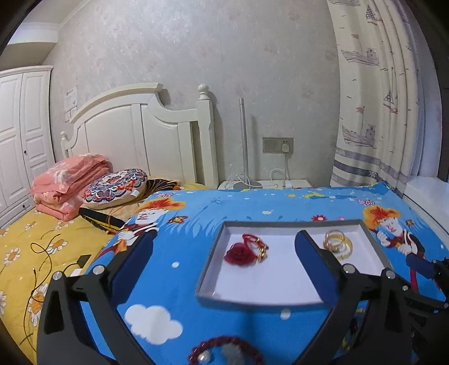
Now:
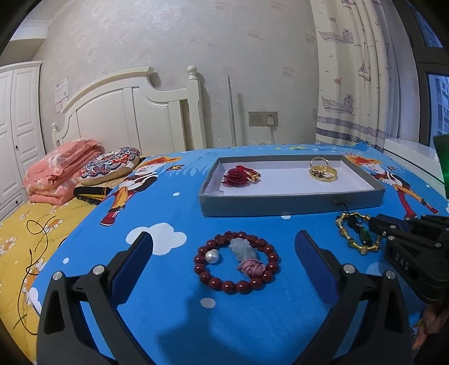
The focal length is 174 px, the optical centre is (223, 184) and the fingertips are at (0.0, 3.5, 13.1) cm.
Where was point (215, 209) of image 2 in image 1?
[212, 305]
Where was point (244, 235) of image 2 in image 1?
[237, 341]
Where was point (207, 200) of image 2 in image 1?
[203, 298]
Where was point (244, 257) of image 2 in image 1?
[234, 363]
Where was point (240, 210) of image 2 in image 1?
[238, 309]
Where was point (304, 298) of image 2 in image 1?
out of view
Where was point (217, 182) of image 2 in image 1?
[219, 257]
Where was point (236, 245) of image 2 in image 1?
[227, 352]
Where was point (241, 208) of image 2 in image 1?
[239, 308]
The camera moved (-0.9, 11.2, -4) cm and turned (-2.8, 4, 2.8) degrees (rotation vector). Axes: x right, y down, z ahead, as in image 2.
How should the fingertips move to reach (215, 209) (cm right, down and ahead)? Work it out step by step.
Match in image 1: (212, 305)
Lens distortion: too large to triangulate
Estimated depth ≈ 22.6 cm
Right of the camera = (x - centre x) × depth / focal length = (215 - 223) × 22.6 / 174 = -1.0 cm
Down from the camera = (y - centre y) × depth / focal length = (209 - 184) × 22.6 / 174 = 3.2 cm
From the fingertips = (right, down, depth) - fingertips = (-1.0, 3.2, 22.6) - (0.0, 3.5, 13.1) = (-1.0, -0.3, 9.5) cm
Between the fingers? no
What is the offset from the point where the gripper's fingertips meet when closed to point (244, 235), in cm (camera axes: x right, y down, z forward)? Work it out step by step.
Match in image 1: (237, 341)
Lens distortion: too large to triangulate
Estimated depth ≈ 18.2 cm
Right of the camera ≈ 2.2 cm
Down from the camera ≈ 5.5 cm
From the fingertips = (right, down, depth) - fingertips = (2.2, 5.5, 18.2) - (0.0, 3.5, 13.1) = (2.2, 2.0, 5.1) cm
Between the fingers? no
